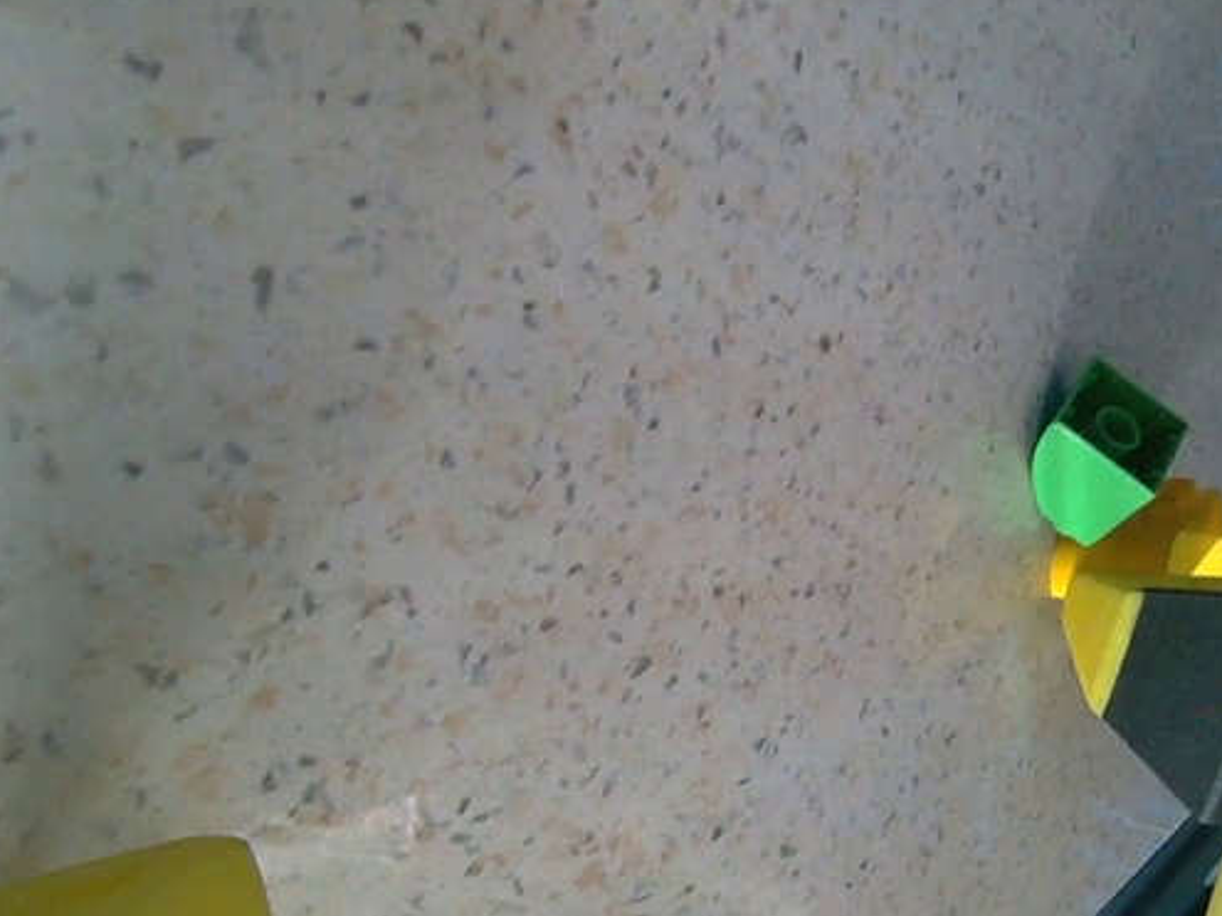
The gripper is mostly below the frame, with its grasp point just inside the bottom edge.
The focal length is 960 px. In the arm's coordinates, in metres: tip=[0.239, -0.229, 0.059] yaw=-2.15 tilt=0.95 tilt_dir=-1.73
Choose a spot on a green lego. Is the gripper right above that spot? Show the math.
Green lego: pixel (1102, 460)
Going straight down, the gripper lands at: (435, 771)
Gap right in the picture ~ 0.179 m
Gap up in the picture ~ 0.033 m
Picture right, in the arm's axes = (cos(yaw), sin(yaw)) = (cos(-2.15), sin(-2.15)) = (-0.547, -0.837)
Picture up, in the arm's axes = (-sin(yaw), cos(yaw)) = (0.837, -0.547)
Move = gap right * picture right + gap up * picture up = 0.179 * (-0.547, -0.837) + 0.033 * (0.837, -0.547) = (-0.070, -0.168) m
Target = tip + move = (0.239, -0.229) + (-0.070, -0.168) = (0.169, -0.397) m
Length of the move = sqrt((-0.070)**2 + (-0.168)**2) = 0.182 m
Lined up (within 0.02 m)? 0.182 >= 0.02, so no
